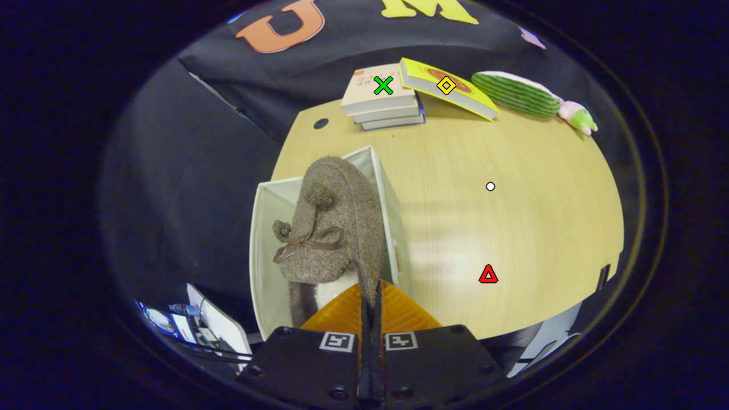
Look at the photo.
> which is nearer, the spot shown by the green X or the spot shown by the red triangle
Comparing the spot shown by the green X and the spot shown by the red triangle, the smaller distance from the camera belongs to the spot shown by the red triangle.
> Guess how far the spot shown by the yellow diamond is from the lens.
The camera depth at the spot shown by the yellow diamond is 29.9 centimetres.
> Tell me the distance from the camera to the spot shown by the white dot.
The spot shown by the white dot is at a depth of 31.6 centimetres.
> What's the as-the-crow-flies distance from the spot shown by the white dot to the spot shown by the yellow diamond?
A string stretched from the spot shown by the white dot to the spot shown by the yellow diamond would measure 27.6 centimetres.
